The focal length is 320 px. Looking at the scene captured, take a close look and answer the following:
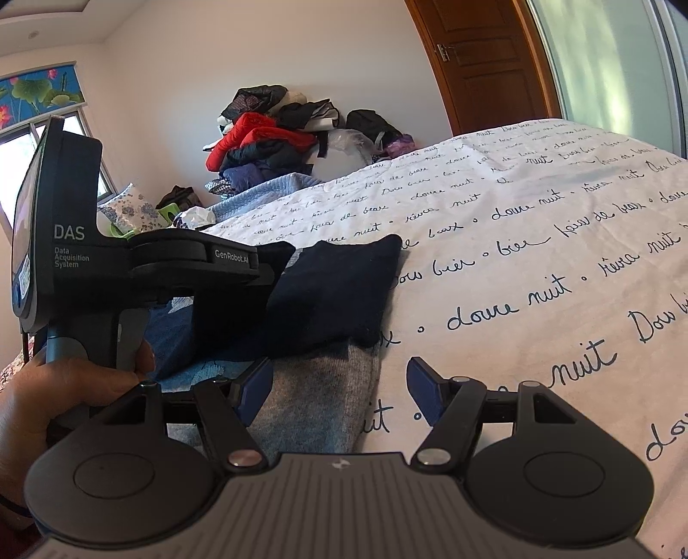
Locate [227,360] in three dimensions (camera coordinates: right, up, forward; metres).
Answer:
(-0.095, -0.061, 0.255)

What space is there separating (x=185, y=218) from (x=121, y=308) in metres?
1.07

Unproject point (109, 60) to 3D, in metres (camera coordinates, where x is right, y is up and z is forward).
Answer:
(-2.302, 2.262, 1.961)

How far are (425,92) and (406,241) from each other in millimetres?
2303

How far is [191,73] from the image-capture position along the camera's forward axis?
209.5cm

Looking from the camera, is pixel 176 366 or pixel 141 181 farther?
pixel 141 181

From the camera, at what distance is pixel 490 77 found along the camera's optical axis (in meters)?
1.87

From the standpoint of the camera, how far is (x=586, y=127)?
0.44 m

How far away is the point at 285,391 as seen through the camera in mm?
206

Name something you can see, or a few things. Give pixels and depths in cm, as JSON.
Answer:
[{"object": "folded-in navy sleeve", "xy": [335, 291], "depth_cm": 27.8}]

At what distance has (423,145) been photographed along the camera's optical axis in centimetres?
226.8

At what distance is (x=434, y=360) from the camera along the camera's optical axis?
18.7 centimetres

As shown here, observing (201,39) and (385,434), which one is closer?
(385,434)

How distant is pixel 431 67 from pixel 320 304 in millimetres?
2456

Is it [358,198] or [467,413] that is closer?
[467,413]

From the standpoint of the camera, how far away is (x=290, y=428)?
0.585 feet

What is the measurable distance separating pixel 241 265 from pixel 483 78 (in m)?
2.59

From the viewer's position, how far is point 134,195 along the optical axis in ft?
7.10
